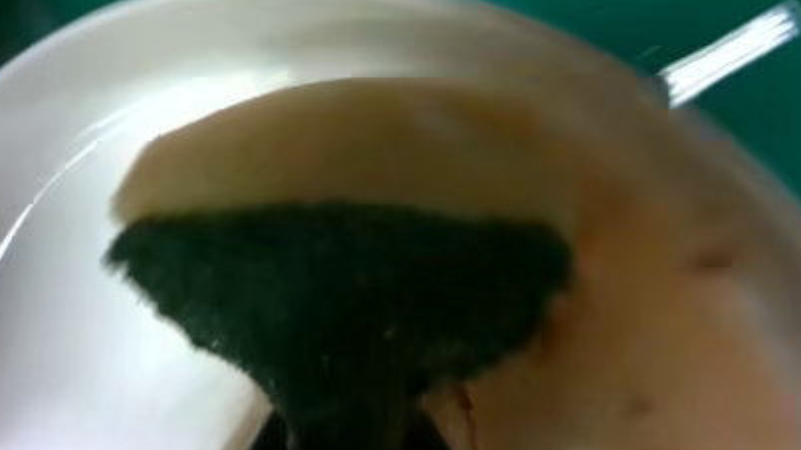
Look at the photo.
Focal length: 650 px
**Question:** The plate located at column 56, row 318 right of the gripper? (Y/N)
**Answer:** N

**Question:** If the gripper moves 3 inches in the direction it points, is it still short of the plate located at column 56, row 318, or not? (Y/N)
**Answer:** N

